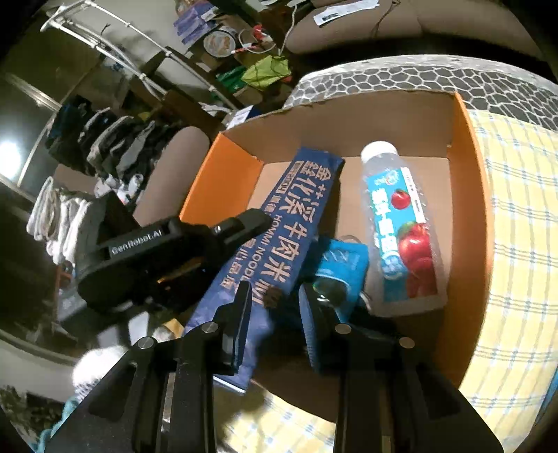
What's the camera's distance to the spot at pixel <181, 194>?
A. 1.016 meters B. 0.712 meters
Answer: B
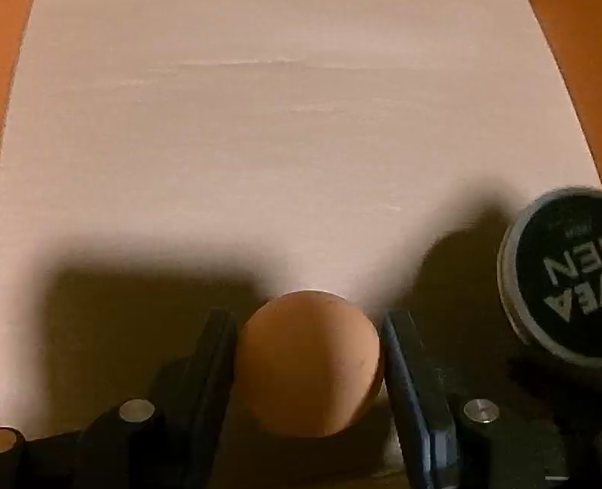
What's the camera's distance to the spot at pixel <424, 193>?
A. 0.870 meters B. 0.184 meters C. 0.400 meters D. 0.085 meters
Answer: B
